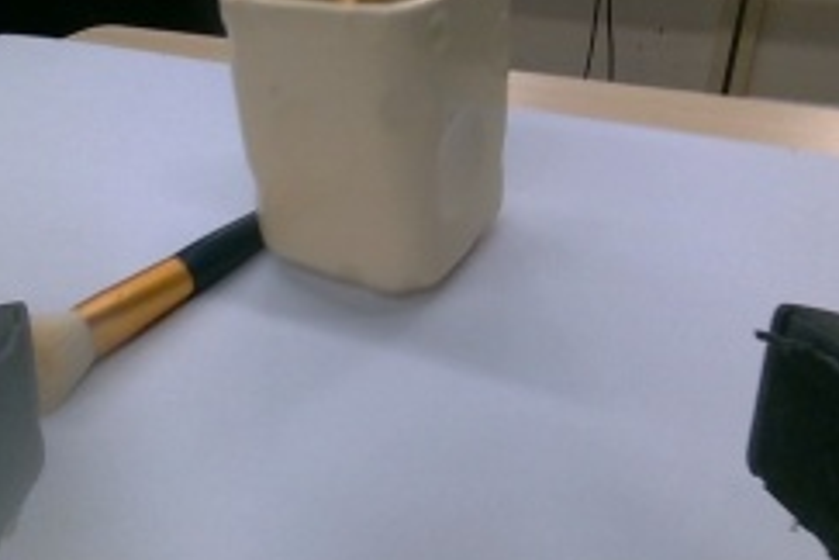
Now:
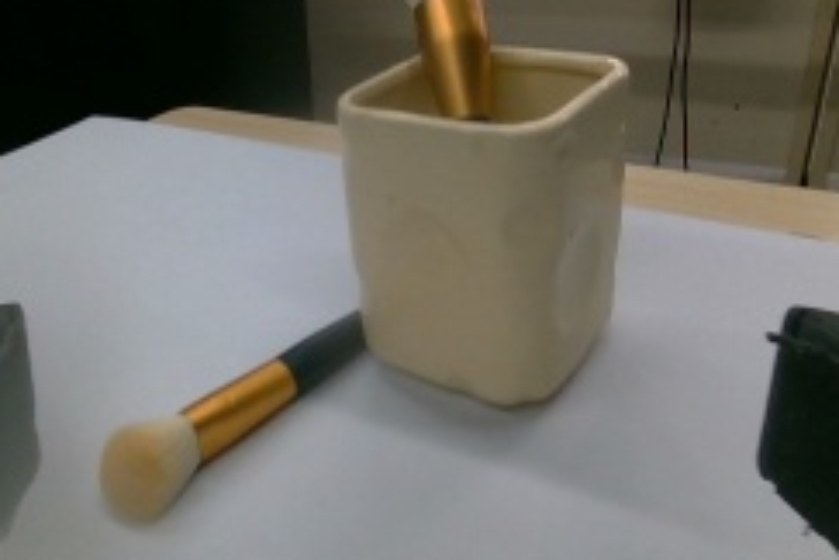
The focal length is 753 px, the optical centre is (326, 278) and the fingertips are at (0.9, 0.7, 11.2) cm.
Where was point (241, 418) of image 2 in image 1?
[138, 314]
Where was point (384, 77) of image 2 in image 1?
out of view
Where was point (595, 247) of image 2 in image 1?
[478, 133]
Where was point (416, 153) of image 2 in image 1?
[295, 38]
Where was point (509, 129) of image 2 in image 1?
[382, 9]
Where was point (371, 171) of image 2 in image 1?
[254, 59]
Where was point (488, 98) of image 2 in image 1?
out of view
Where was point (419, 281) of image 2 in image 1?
[306, 172]
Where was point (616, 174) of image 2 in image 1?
[497, 60]
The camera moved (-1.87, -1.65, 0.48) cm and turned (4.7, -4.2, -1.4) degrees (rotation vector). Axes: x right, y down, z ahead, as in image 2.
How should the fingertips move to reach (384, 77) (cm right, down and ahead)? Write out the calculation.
Match in image 1: out of view, so can't triangulate
Estimated depth: about 27.3 cm
Right of the camera = (x - centre x) * depth / focal length = (384 - 326) * 27.3 / 753 = 2.1 cm
Down from the camera = (y - centre y) * depth / focal length = (77 - 278) * 27.3 / 753 = -7.3 cm
From the fingertips = (right, down, depth) - fingertips = (2.1, -7.3, 27.3) - (0.9, 0.7, 11.2) = (1.2, -8.0, 16.1) cm
Would the fingertips close on that exact spot? no
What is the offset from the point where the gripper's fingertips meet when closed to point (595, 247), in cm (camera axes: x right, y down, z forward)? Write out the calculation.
Match in image 1: (478, 133)
Lens distortion: small
With the camera's turn undone = (478, 133) rotated by (-4.7, 4.2, 1.4) degrees = (537, 199)
Parallax in x = 537 - 595 = -58 px
Pixels from centre = 537 - 326 = 211 px
Depth = (focal length * move right - pixels from centre * move ahead) / parallax = (753 * (-1.87) - 211 * 0.48) / (-58) = (-1408.11 - 101.28) / (-58) = -1509.39 / (-58) = 26.0 cm
Right of the camera = (x - centre x) * depth / focal length = (595 - 326) * 26.0 / 753 = 9.3 cm
Down from the camera = (y - centre y) * depth / focal length = (247 - 278) * 26.0 / 753 = -1.1 cm
From the fingertips = (right, down, depth) - fingertips = (9.3, -1.1, 26.0) - (0.9, 0.7, 11.2) = (8.4, -1.8, 14.8) cm
Would the fingertips close on that exact spot? no
